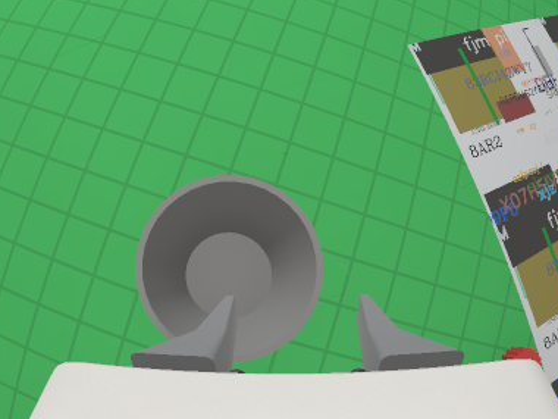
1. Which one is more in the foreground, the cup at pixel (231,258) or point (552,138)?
the cup at pixel (231,258)
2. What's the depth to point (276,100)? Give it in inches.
roughly 11.3 inches
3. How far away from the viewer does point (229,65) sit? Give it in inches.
roughly 11.3 inches
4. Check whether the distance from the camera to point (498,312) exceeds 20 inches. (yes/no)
no
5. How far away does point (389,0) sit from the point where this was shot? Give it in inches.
roughly 12.4 inches
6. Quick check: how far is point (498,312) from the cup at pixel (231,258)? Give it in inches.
roughly 7.3 inches
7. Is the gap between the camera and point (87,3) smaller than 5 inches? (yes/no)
no
